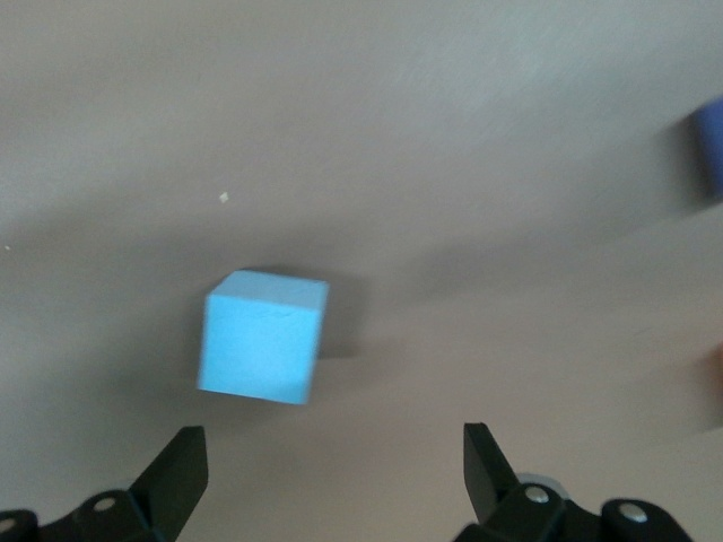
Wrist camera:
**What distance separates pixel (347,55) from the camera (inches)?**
10.2 in.

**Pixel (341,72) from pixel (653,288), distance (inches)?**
10.1 in.

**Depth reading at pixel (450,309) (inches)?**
11.9 in.

